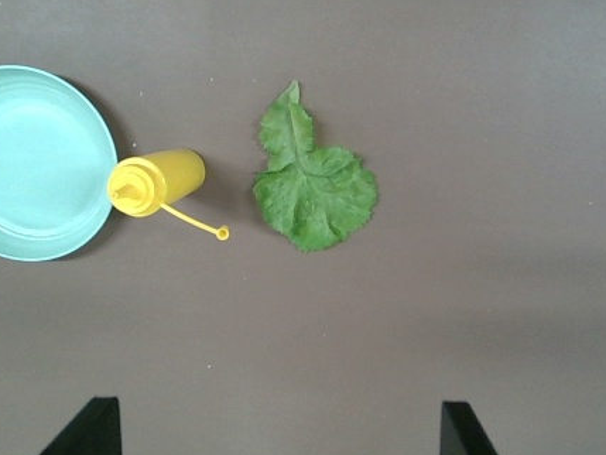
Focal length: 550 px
The spot at (69, 442) sits 12.7 centimeters from the camera.
The scene depth at the spot at (310, 34) is 53.8 centimeters.
In this image, the depth of the spot at (338, 219) is roughly 57.0 centimeters.
The spot at (68, 288) has a depth from the camera of 61.1 centimeters.
